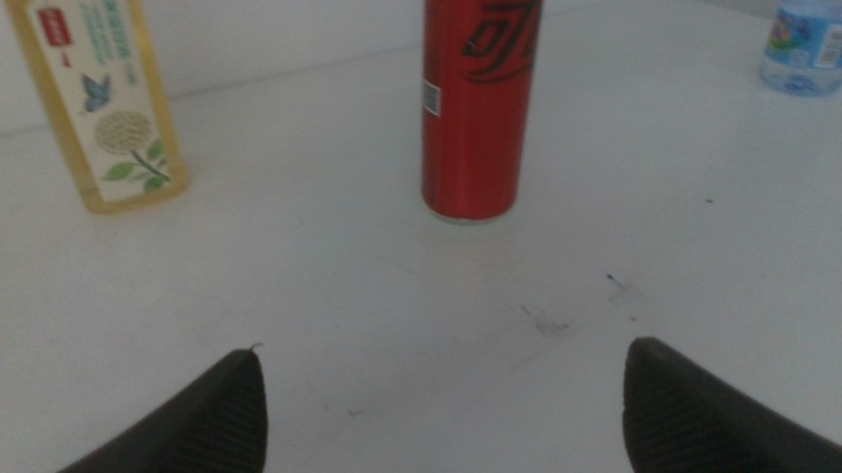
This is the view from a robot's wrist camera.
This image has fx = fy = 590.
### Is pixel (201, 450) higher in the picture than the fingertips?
No.

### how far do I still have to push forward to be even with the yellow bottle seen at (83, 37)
Estimated 8.1 inches.

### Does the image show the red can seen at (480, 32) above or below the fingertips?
The red can seen at (480, 32) appears above the fingertips in the image.

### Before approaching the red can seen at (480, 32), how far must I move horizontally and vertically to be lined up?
0.9 inches right and 2.5 inches up in the tool frame.

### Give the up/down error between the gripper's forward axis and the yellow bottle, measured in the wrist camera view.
Move 2.3 inches up.

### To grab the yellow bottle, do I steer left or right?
Left.

